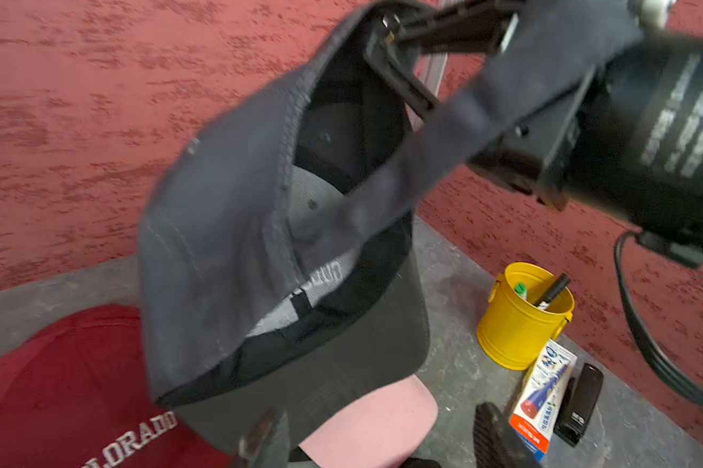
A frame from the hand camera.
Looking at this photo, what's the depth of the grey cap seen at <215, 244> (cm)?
Roughly 21.1cm
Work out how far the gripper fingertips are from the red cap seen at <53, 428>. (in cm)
Roughly 30.9cm
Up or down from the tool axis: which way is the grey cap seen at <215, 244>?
Down
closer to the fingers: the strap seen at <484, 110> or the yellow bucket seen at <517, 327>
The strap
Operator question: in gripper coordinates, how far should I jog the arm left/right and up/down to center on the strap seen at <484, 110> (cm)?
Right 2.8cm, then up 6.8cm
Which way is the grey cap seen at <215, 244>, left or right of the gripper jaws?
Left
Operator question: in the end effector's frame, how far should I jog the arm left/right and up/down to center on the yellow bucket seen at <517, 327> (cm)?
Right 18.6cm, then down 25.8cm
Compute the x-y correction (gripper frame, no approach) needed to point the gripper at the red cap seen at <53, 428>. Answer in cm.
Left 24.1cm, then down 16.1cm
